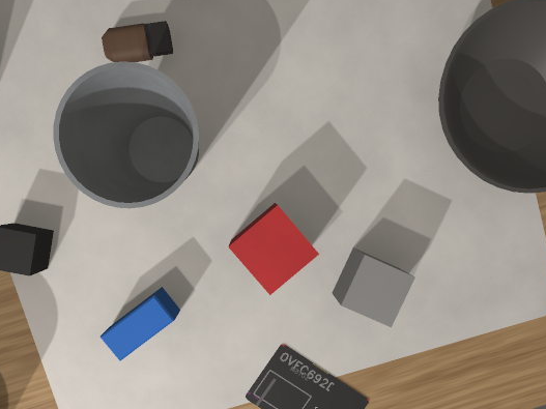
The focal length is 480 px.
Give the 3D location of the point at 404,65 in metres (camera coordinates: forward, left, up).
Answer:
(0.371, -0.099, 0.104)

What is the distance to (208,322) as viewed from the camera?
373 millimetres

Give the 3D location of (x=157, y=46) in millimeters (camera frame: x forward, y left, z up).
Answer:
(348, 82, 112)

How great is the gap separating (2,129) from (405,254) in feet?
1.052

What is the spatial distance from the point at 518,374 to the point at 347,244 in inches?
6.93

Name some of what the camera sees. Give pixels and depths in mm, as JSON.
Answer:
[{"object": "card", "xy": [307, 398], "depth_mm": 377}, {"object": "cube", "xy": [372, 287], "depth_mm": 336}, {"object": "cup", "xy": [125, 135], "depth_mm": 350}, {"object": "block", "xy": [273, 249], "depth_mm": 328}, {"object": "bowl", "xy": [534, 94], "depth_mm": 372}, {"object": "plug", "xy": [137, 41], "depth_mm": 344}]

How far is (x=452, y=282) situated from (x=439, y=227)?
0.148 feet

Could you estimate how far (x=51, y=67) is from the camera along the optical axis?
361 millimetres

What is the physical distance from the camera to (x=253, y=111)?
0.368 metres

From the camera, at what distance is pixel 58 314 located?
1.207 ft

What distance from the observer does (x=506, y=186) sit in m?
0.334

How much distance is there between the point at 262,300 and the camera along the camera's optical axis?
1.226 ft

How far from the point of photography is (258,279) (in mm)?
328

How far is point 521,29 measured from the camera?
35.3cm

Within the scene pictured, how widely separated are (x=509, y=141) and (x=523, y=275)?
4.19 inches
